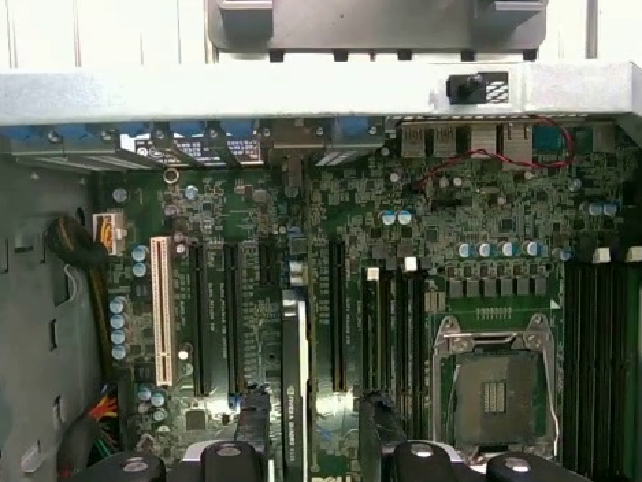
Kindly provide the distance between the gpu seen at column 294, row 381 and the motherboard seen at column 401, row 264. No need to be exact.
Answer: 4 inches
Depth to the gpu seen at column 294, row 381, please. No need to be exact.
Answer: 10 inches
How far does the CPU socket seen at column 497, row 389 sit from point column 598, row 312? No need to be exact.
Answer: 3 inches
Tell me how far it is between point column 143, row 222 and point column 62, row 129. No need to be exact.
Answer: 5 inches
